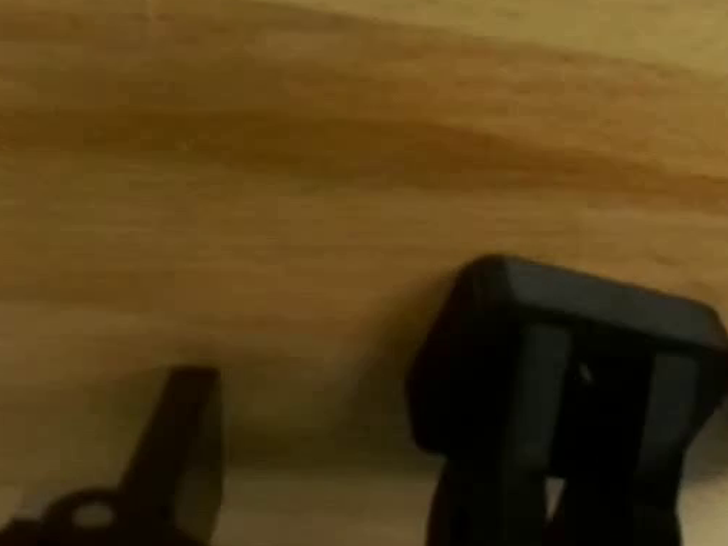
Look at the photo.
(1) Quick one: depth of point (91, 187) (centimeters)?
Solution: The depth is 12.9 centimeters.
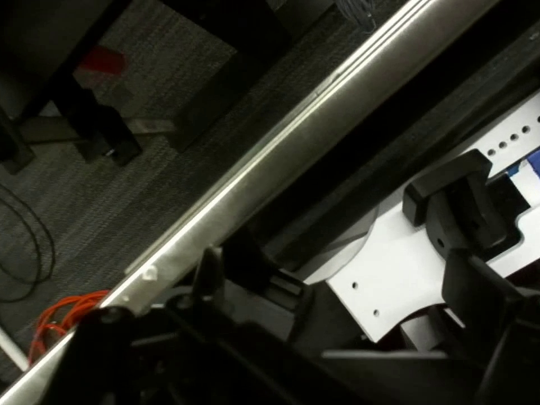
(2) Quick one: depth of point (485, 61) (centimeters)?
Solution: The depth is 16.1 centimeters.
